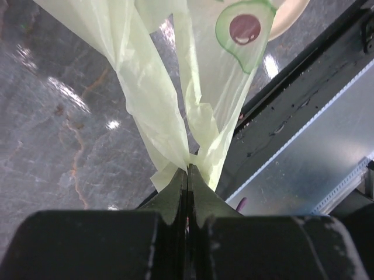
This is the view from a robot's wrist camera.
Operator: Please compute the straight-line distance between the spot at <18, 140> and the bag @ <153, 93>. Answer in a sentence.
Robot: The Euclidean distance from the spot at <18, 140> to the bag @ <153, 93> measures 18.2cm.
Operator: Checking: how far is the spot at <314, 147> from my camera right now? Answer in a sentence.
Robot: The depth of the spot at <314, 147> is 53.0cm.
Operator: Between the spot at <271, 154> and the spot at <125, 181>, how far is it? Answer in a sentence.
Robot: The Euclidean distance from the spot at <125, 181> to the spot at <271, 154> measures 29.1cm.
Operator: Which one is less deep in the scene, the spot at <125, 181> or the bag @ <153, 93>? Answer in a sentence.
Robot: For the spot at <125, 181> versus the bag @ <153, 93>, closer to the camera is the bag @ <153, 93>.
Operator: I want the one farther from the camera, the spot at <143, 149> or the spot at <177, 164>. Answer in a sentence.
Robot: Comparing the spot at <143, 149> with the spot at <177, 164>, the object at greater depth is the spot at <143, 149>.
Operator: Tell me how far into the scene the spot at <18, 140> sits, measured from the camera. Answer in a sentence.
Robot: Along the camera's viewing axis, the spot at <18, 140> is 24.6cm out.
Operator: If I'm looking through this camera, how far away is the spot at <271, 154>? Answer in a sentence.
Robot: From the viewpoint of this photo, the spot at <271, 154> is 46.4cm away.
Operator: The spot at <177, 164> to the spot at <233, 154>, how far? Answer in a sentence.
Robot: A string stretched from the spot at <177, 164> to the spot at <233, 154> would measure 27.2cm.
